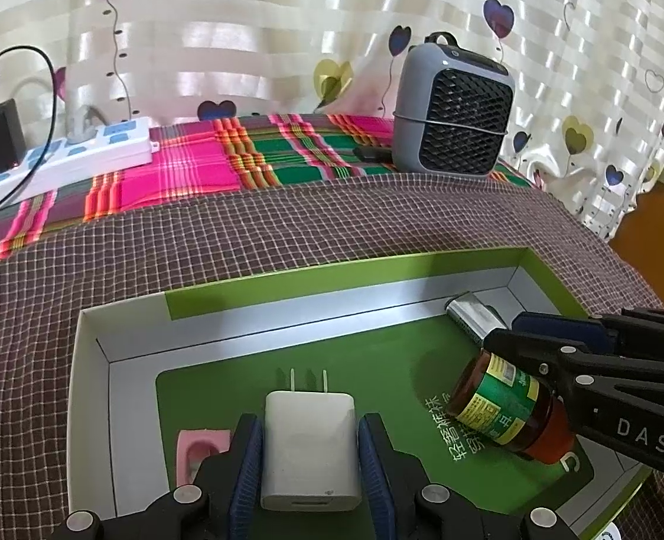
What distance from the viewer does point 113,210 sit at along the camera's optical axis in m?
0.232

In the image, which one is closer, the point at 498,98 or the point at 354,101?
the point at 498,98

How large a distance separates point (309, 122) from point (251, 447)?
0.389 meters

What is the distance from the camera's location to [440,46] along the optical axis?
0.842 ft

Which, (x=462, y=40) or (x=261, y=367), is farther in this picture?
(x=462, y=40)

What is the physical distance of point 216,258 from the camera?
203mm

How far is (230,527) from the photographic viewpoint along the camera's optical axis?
61 millimetres

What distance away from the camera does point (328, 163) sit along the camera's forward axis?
0.324 m

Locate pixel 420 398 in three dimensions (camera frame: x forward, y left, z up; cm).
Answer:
(14.8, -4.0, -5.5)

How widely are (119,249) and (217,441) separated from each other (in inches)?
5.78

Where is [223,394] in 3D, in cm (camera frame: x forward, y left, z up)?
(13.6, 4.4, -4.9)

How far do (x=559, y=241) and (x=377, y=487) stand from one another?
0.320m

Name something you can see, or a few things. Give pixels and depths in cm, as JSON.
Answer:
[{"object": "white USB charger", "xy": [311, 449], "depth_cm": 10.5}, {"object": "white power strip", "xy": [37, 177], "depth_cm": 23.7}, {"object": "grey fan heater", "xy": [451, 112], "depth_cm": 28.2}, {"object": "green label", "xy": [504, 407], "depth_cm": 12.0}]

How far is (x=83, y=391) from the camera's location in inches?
3.88

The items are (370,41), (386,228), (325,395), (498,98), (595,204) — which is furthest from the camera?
(595,204)

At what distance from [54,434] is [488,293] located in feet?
0.790

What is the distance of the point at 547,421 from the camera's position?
0.379ft

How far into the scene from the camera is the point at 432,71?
10.18 inches
